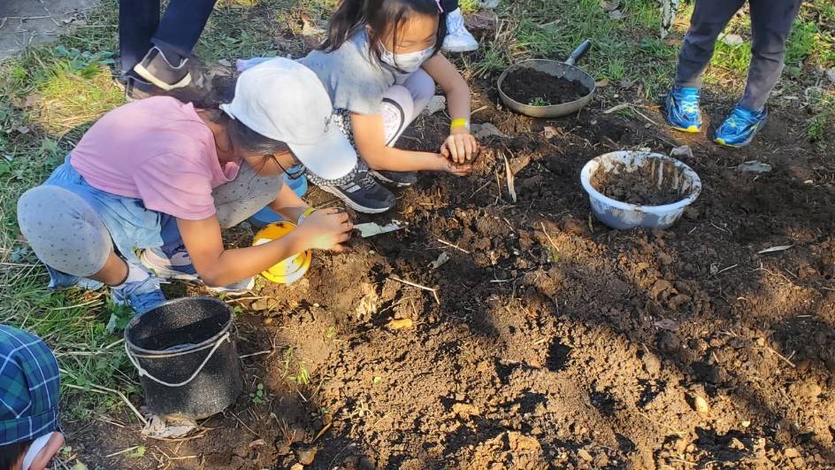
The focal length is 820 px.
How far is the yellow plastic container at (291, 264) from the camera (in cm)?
324.0
